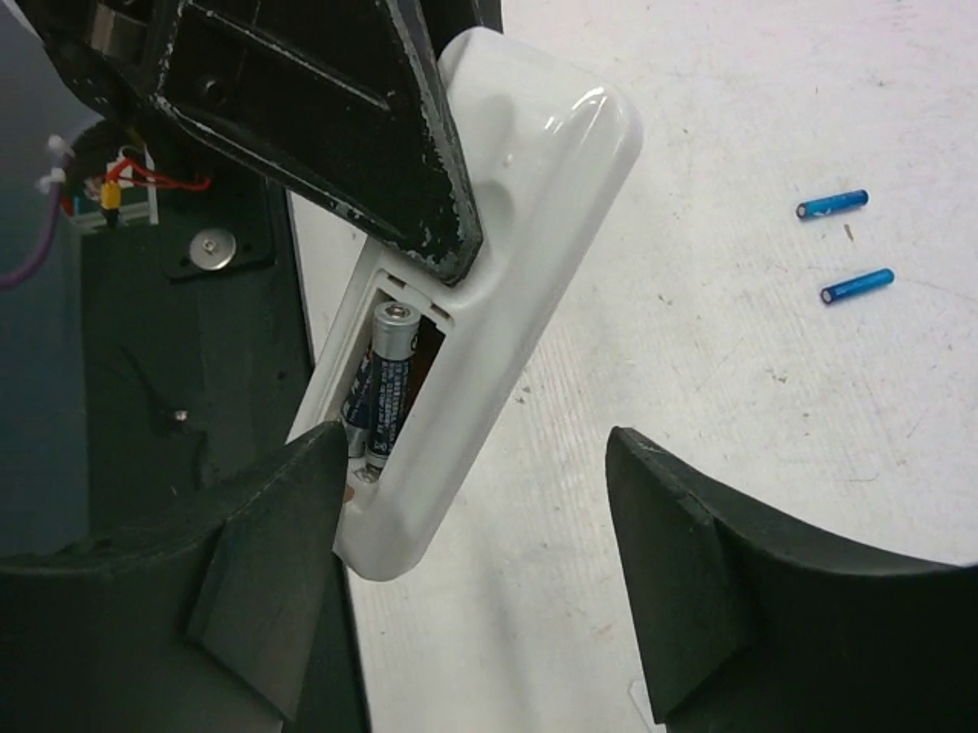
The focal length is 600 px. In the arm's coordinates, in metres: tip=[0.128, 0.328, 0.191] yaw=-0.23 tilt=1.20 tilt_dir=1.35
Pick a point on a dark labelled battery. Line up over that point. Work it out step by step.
Dark labelled battery: pixel (395, 319)
Where the gripper would land: (473, 440)
Gap right in the image ≈ -0.016 m
Gap up in the image ≈ 0.021 m
Image right, in the arm's axes = (cos(yaw), sin(yaw)) = (cos(-0.23), sin(-0.23)) = (0.974, -0.228)
Image up, in the arm's axes = (-sin(yaw), cos(yaw)) = (0.228, 0.974)
Move = gap right × image right + gap up × image up = -0.016 × (0.974, -0.228) + 0.021 × (0.228, 0.974) = (-0.011, 0.024) m
Target = tip + move = (0.128, 0.328) + (-0.011, 0.024) = (0.117, 0.352) m
Distance to move = √((-0.011)² + 0.024²) = 0.026 m
Already lined up (within 0.02 m)? 0.026 ≥ 0.02, so no
